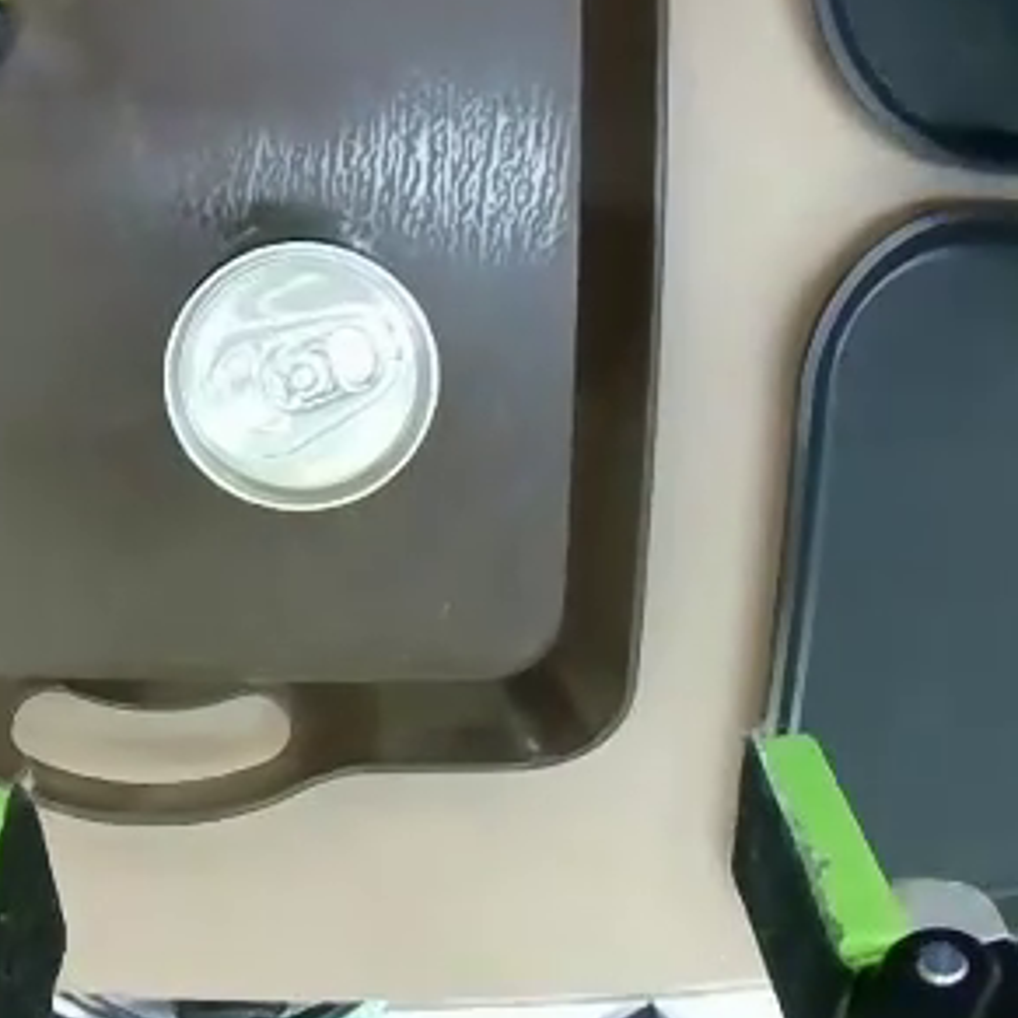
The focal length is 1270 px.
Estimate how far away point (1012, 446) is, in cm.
36.7
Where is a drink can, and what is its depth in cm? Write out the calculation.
Location: (302, 376)
Opposite edges: (166, 377), (439, 377)
Apparent size = 439 - 166 = 273 px
Actual size: about 5.1 cm
Distance from the camera = focal length * actual size / apparent size = 1270 * 5.1 / 273 = 23.7 cm
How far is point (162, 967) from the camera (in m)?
0.410
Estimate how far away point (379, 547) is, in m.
0.370
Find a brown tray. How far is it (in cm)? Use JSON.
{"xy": [613, 253], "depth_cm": 34.6}
